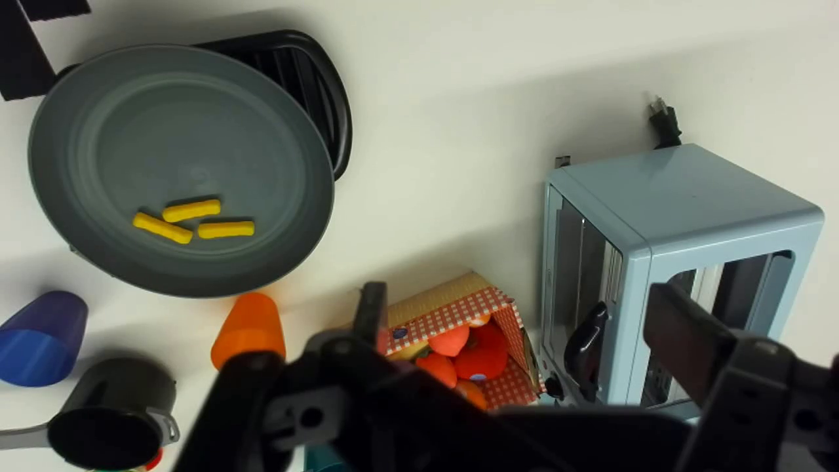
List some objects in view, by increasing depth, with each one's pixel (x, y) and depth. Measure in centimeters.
- light blue toaster oven: [741, 244], 41.1 cm
- gray plate: [149, 128], 42.7 cm
- black dish rack: [292, 59], 44.2 cm
- yellow stick: [142, 221], 45.5 cm
- yellow stick: [179, 212], 45.8 cm
- blue cup: [40, 345], 46.8 cm
- yellow stick: [242, 228], 47.9 cm
- orange cup: [253, 324], 51.6 cm
- red toy fruit: [450, 343], 55.8 cm
- black pot: [117, 416], 57.6 cm
- red toy fruit: [484, 357], 59.3 cm

